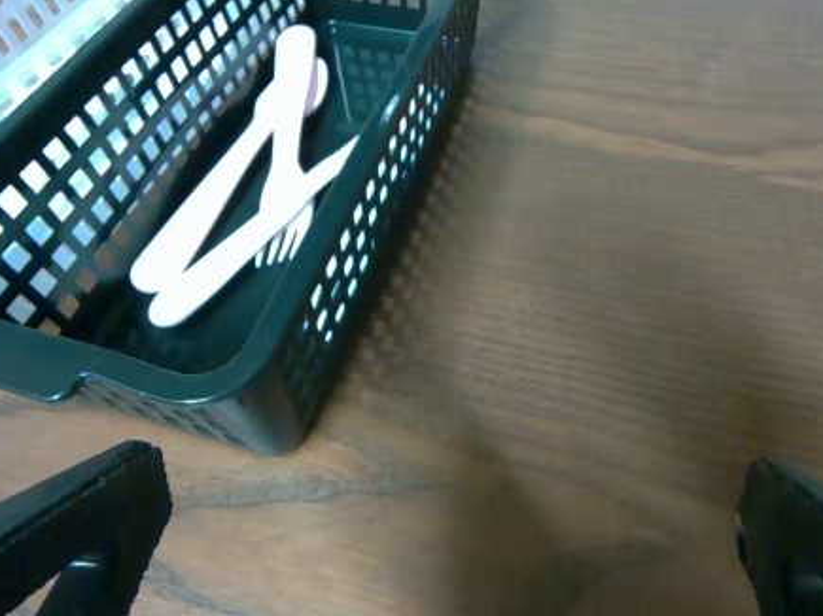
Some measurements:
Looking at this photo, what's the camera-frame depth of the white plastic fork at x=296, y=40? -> Approximately 0.339m.
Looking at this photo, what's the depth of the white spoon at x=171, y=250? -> Approximately 0.270m.
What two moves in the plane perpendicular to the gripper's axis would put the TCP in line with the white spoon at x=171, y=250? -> Move the gripper 0.124m left and 0.032m down.
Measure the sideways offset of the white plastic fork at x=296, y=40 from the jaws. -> For the white plastic fork at x=296, y=40: 0.087m left.
